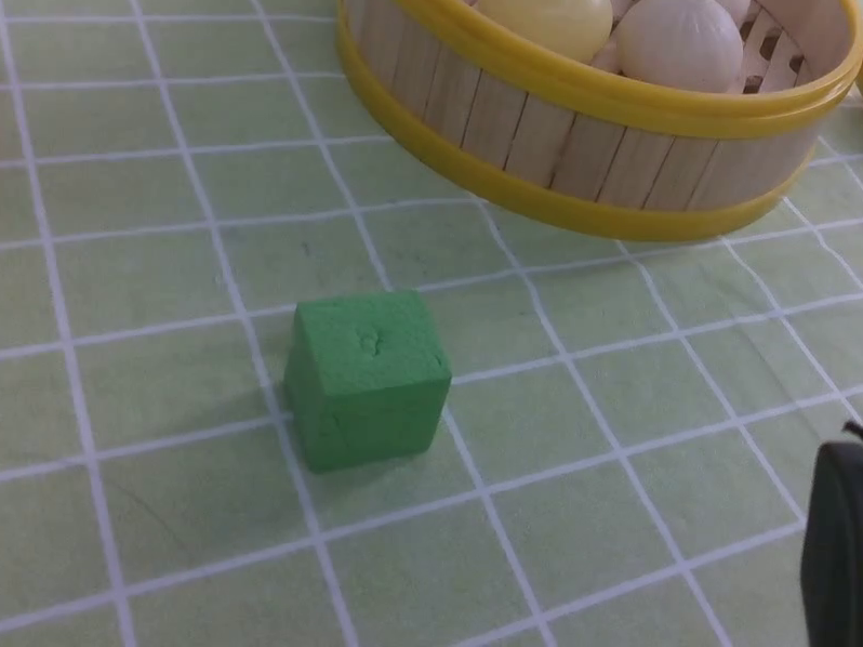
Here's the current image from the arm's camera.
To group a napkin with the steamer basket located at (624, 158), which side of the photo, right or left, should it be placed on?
Right
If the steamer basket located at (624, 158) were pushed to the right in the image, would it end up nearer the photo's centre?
No
